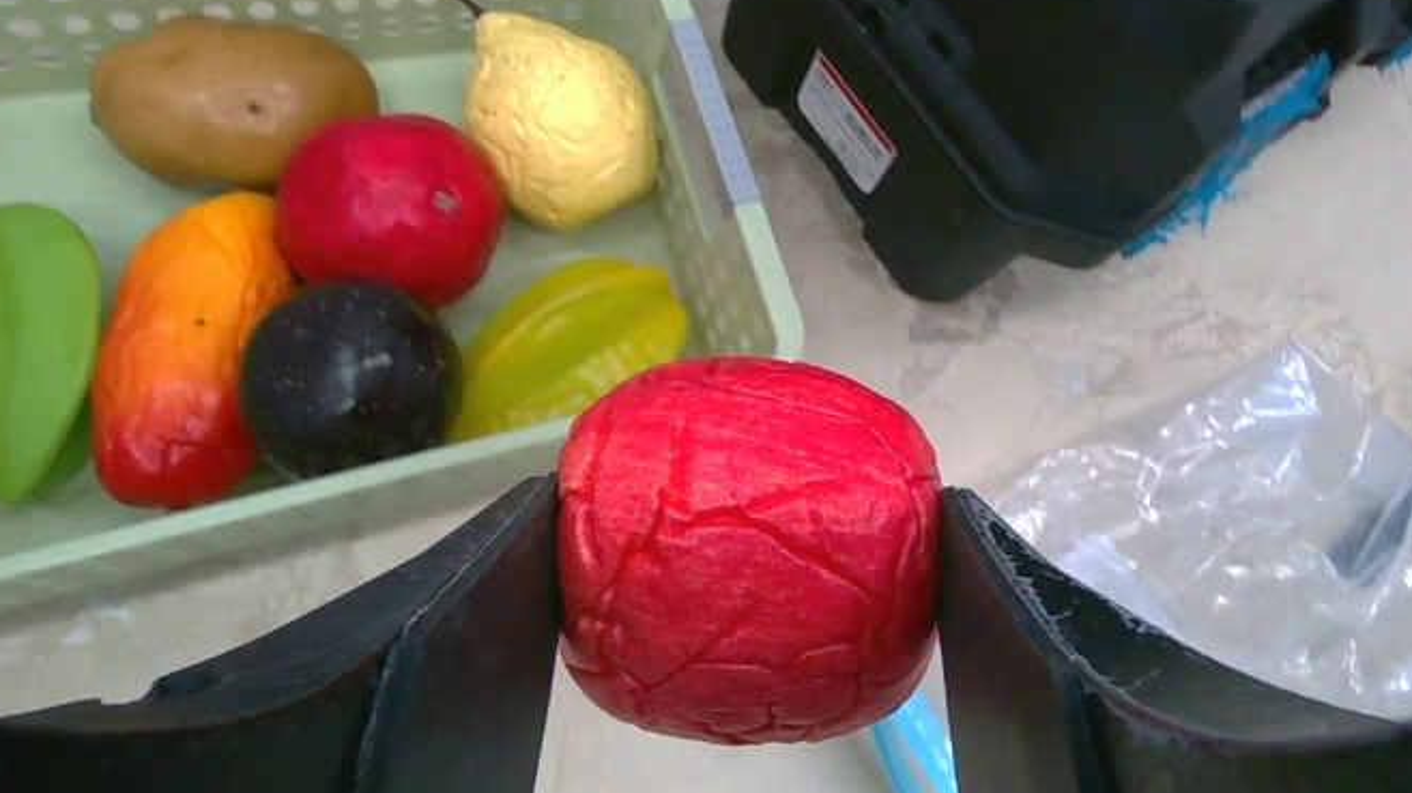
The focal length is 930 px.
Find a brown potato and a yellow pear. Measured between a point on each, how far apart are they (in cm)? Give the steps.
Brown potato: at (215, 89), depth ≈ 31.8 cm
Yellow pear: at (557, 93), depth ≈ 33.5 cm
Offset across the image ≈ 11.4 cm
Depth offset = 33.5 - 31.8 = 1.7 cm
Total distance = √(offset across the image² + depth offset²) = √(11.4² + 1.7²) = 11.5 cm
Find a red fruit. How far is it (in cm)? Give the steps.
Location: (746, 469)
Edges: (748, 359), (748, 742)
Span in pixels = 742 - 359 = 383 px
Actual span ≈ 5.7 cm
Depth = focal length × actual span / span in pixels = 930 × 5.7 / 383 = 13.8 cm
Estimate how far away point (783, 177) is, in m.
0.43
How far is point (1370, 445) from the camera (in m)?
0.47
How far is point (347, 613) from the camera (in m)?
0.09
